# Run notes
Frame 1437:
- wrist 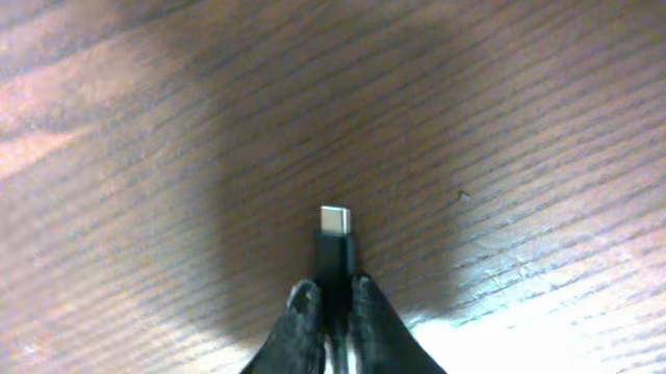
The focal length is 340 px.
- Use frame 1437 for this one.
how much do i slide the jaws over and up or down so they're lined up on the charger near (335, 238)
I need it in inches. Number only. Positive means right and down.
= (0.1, -0.7)
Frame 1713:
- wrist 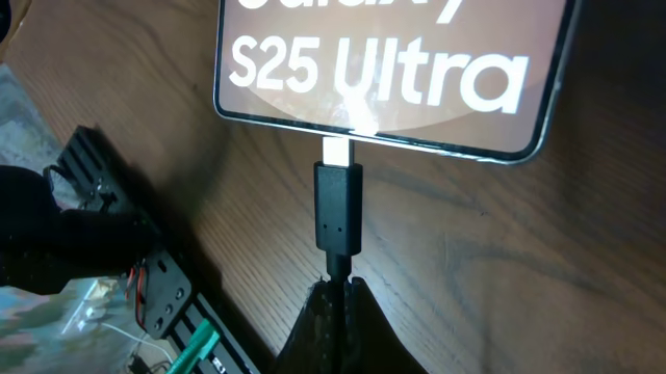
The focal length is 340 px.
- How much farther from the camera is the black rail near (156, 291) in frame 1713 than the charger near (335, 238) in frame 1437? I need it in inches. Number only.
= 8.5
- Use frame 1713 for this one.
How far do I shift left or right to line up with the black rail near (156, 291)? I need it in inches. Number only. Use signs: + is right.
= -6.4
